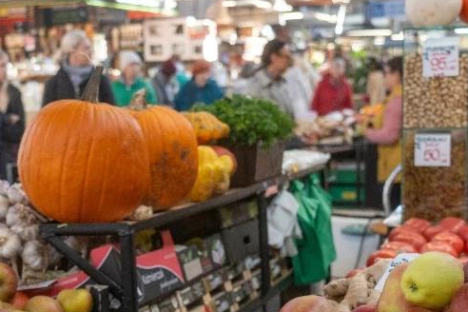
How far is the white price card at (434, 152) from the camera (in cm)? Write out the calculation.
Opposite edges: (413, 150), (451, 150)
Actual size ≈ 18.4 cm
Apparent size = 451 - 413 = 38 px
Focal length ≈ 1000 px
Distance from the camera = focal length · actual size / apparent size = 1000 · 18.4 / 38 = 484.2 cm
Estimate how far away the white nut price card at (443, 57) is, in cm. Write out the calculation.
Opposite edges: (442, 37), (442, 77)
Actual size ≈ 19.0 cm
Apparent size = 77 - 37 = 40 px
Distance from the camera = focal length · actual size / apparent size = 1000 · 19.0 / 40 = 475.0 cm
